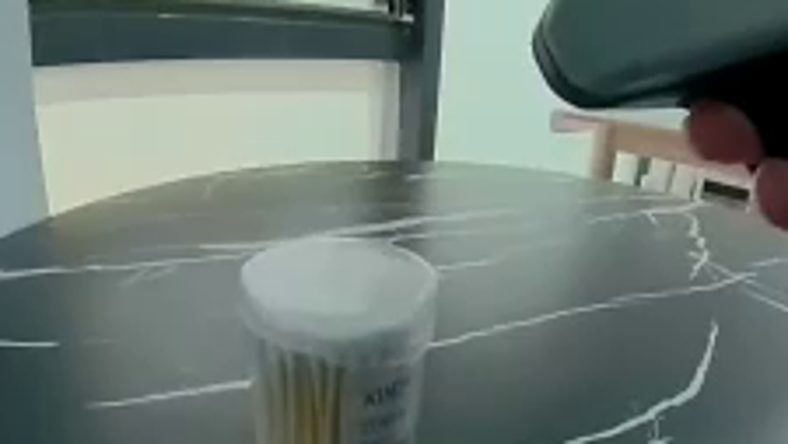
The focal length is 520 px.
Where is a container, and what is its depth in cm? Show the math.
Pixel: (337, 382)
Edge pixels: (253, 381), (422, 381)
Size in pixels = 422 - 253 = 169 px
Real size: about 4.6 cm
Distance from the camera = focal length * real size / size in pixels = 520 * 4.6 / 169 = 14.2 cm
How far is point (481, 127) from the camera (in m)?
1.55
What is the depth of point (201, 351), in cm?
24.7
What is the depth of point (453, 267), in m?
0.35
